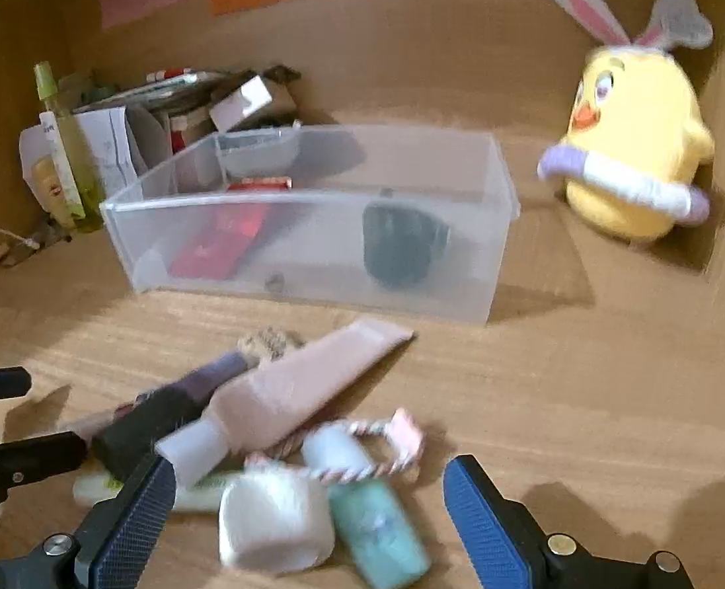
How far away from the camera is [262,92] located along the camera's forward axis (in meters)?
0.381

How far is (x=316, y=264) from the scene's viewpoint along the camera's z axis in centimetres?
23.5

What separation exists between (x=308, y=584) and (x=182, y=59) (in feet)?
1.845

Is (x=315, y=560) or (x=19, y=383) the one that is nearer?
(x=315, y=560)

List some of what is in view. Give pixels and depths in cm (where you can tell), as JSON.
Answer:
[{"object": "green spray bottle", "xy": [65, 141], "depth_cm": 33.6}, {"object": "red box", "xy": [221, 241], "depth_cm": 23.8}, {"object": "pale pink tube", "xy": [307, 380], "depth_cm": 18.2}, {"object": "dark purple bottle", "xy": [162, 419], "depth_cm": 14.4}, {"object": "white jar", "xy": [274, 525], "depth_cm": 10.4}, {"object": "clear plastic bin", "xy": [485, 287]}]

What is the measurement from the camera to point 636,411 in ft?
0.574

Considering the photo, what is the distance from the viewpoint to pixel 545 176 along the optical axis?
340 mm

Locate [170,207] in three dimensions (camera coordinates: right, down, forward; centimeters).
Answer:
(-11.5, -5.6, 22.6)

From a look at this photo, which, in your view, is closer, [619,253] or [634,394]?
[634,394]

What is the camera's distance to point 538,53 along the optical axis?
0.350 meters

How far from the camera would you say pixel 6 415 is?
18.1 cm

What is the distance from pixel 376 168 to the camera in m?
0.348

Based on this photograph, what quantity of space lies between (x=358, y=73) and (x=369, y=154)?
150 millimetres

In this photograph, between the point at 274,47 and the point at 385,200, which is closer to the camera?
the point at 385,200

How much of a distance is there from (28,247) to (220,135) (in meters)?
0.298

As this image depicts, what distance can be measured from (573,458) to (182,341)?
22.6 centimetres

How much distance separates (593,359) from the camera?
206 mm

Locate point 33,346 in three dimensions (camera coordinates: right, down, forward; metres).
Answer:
(-0.250, 0.031, 0.236)
